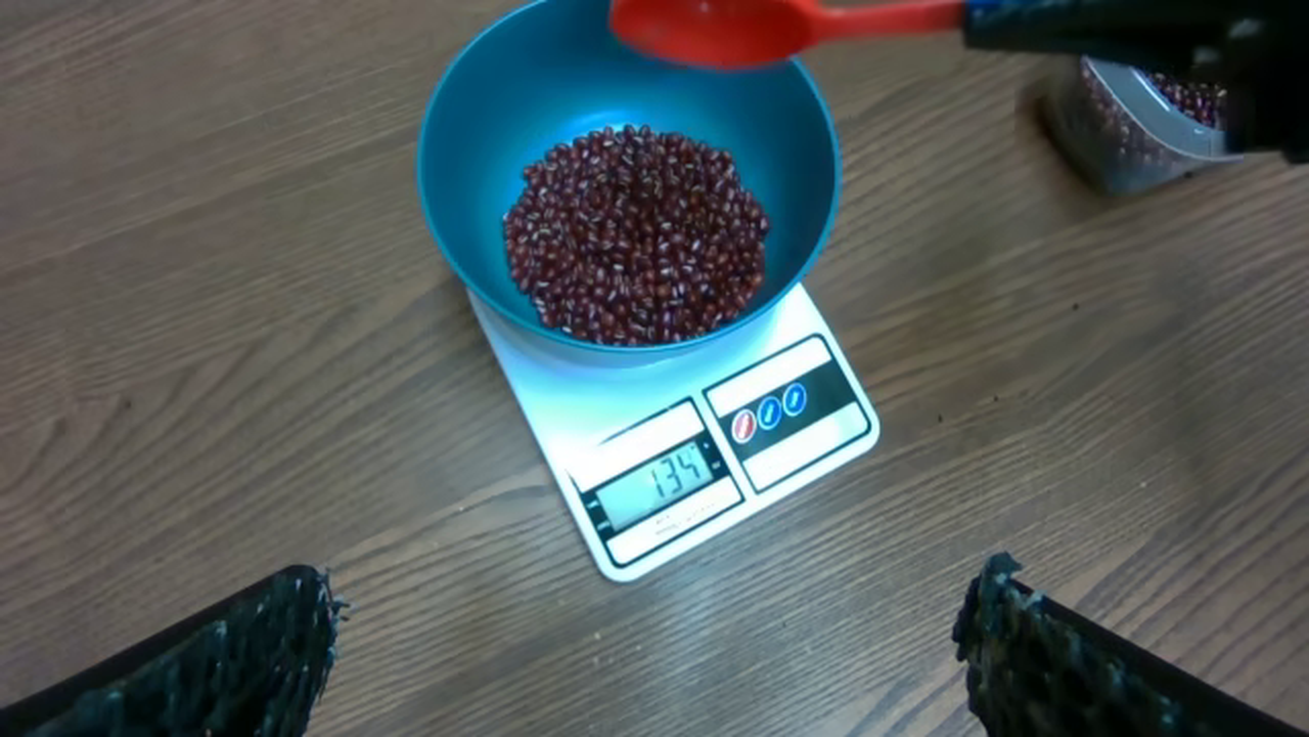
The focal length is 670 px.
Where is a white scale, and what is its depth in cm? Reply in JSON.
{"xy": [684, 437], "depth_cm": 31.8}
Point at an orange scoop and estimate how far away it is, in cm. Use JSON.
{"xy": [729, 33], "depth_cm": 21.7}
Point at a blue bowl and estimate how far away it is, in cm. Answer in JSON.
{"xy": [543, 82], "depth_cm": 31.2}
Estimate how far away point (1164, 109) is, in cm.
32.3
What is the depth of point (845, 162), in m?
0.391
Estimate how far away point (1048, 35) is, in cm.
18.7
